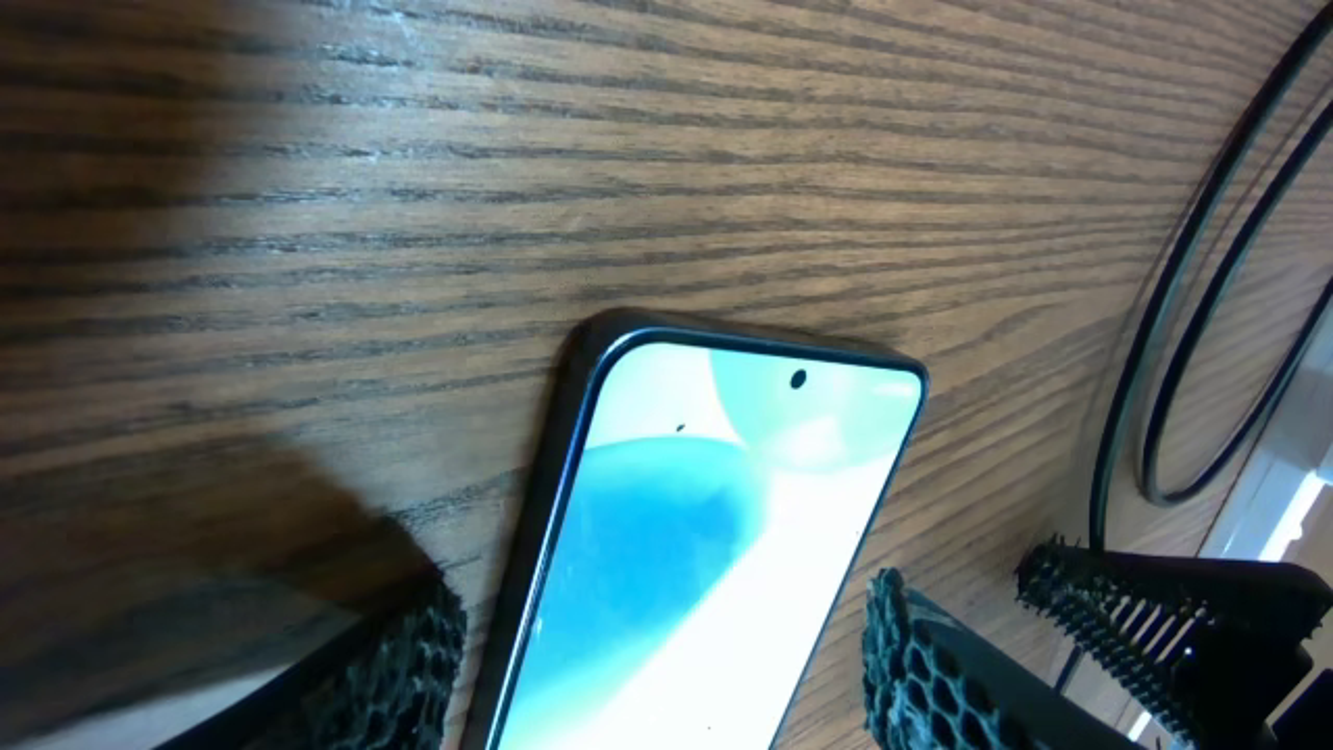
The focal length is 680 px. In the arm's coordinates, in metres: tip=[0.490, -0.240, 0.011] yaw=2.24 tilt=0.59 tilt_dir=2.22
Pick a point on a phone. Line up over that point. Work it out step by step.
Phone: at (730, 428)
Spot straight below the gripper: (618, 564)
Offset right in the picture ≈ 0.020 m
Offset up in the picture ≈ 0.019 m
Picture right, in the arm's axes = (cos(yaw), sin(yaw)) = (cos(2.24), sin(2.24)) = (-0.620, 0.784)
Picture up, in the arm's axes = (-sin(yaw), cos(yaw)) = (-0.784, -0.620)
Move = offset right × picture right + offset up × picture up = 0.020 × (-0.620, 0.784) + 0.019 × (-0.784, -0.620) = (-0.027, 0.004) m
Goal = tip + move = (0.490, -0.240) + (-0.027, 0.004) = (0.463, -0.236) m
Length of the move = √((-0.027)² + 0.004²) = 0.027 m
Lined up to begin with (within 0.02 m)? 0.027 ≥ 0.02, so no
